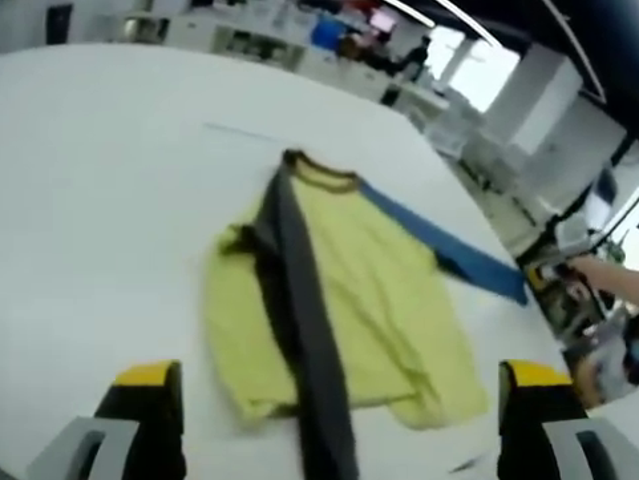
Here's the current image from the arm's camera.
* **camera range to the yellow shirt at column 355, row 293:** 32 centimeters
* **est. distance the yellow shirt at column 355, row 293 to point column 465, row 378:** 18 centimeters
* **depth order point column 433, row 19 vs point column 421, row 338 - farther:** point column 433, row 19
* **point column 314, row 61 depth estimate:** 198 centimeters
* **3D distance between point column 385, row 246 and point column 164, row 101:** 53 centimeters
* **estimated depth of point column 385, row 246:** 41 centimeters
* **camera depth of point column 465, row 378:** 29 centimeters
